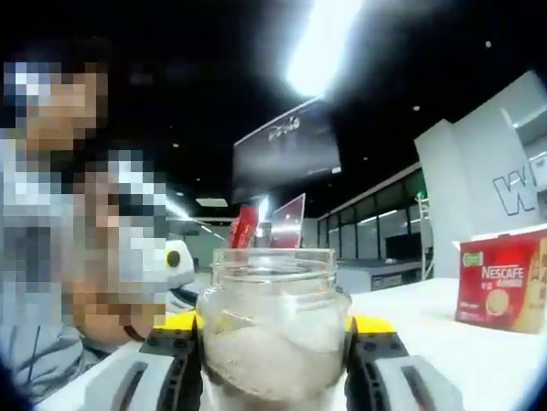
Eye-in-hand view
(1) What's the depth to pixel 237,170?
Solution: Its depth is about 1007 mm.
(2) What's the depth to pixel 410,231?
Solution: Its depth is about 3045 mm.
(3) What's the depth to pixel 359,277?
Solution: Its depth is about 2000 mm.
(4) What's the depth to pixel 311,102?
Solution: Its depth is about 713 mm.
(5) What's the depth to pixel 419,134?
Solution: Its depth is about 2175 mm.
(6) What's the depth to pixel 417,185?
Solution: Its depth is about 2924 mm.
